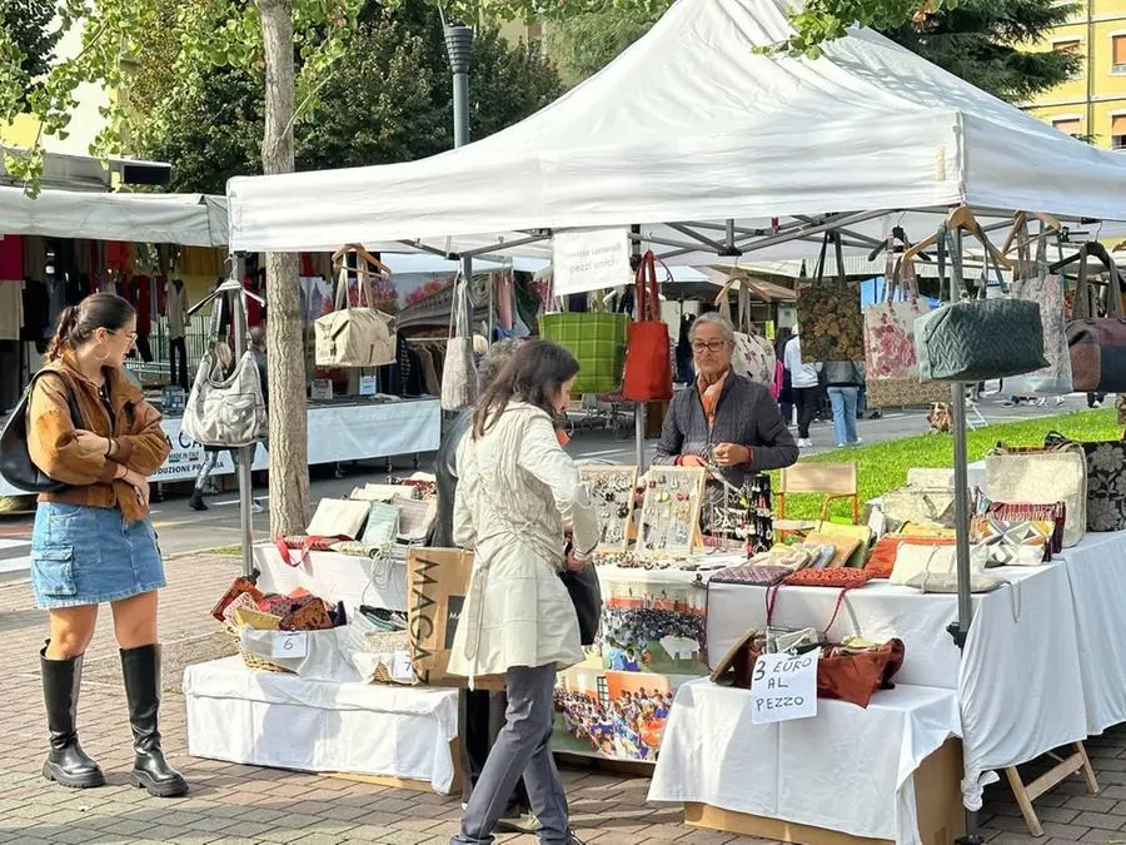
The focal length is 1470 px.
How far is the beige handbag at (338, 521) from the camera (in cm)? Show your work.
Edges: (307, 533), (371, 503)
Real span ≈ 34.7 cm
Span in the image = √((371 - 307)² + (533 - 503)²) = 71 px
Distance from the camera = focal length × real span / span in the image = 1470 × 34.7 / 71 = 718.4 cm
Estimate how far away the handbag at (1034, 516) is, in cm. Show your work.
Edges: (986, 513), (1066, 513)
Real span ≈ 32.4 cm
Span in the image = 1066 - 986 = 80 px
Distance from the camera = focal length × real span / span in the image = 1470 × 32.4 / 80 = 595.4 cm
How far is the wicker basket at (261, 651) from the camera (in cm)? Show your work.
Edges: (226, 629), (292, 671)
Real span ≈ 32.5 cm
Span in the image = √((292 - 226)² + (671 - 629)²) = 78 px
Distance from the camera = focal length × real span / span in the image = 1470 × 32.5 / 78 = 612.5 cm
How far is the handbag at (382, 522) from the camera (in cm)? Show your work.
Edges: (379, 501), (379, 548)
Real span ≈ 22.3 cm
Span in the image = 548 - 501 = 47 px
Distance from the camera = focal length × real span / span in the image = 1470 × 22.3 / 47 = 697.5 cm
